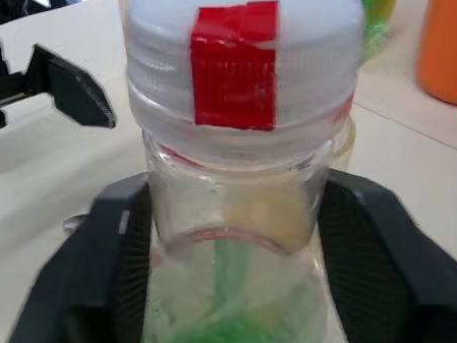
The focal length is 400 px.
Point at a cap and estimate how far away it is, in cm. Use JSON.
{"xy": [243, 49], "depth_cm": 5.5}
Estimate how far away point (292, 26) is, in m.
0.056
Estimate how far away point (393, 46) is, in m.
0.469
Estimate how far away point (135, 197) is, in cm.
7.8
